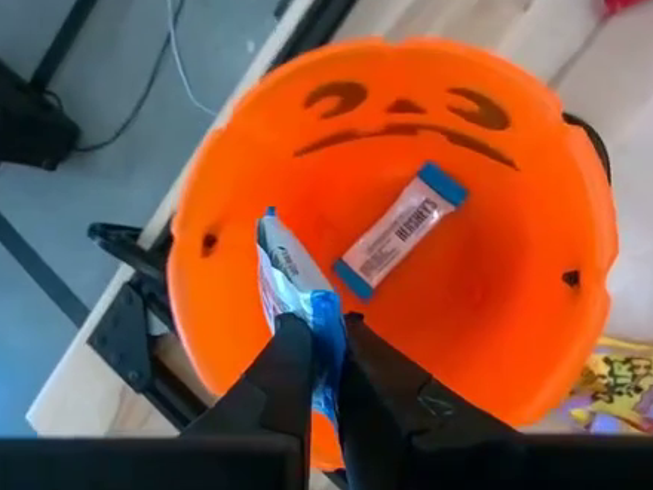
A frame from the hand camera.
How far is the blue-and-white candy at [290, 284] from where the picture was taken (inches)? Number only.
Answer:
4.2
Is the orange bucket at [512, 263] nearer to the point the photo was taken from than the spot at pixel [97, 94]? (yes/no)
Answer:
Yes
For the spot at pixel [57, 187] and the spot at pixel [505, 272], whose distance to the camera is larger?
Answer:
spot at pixel [57, 187]
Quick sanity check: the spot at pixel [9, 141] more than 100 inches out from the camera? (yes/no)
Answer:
No
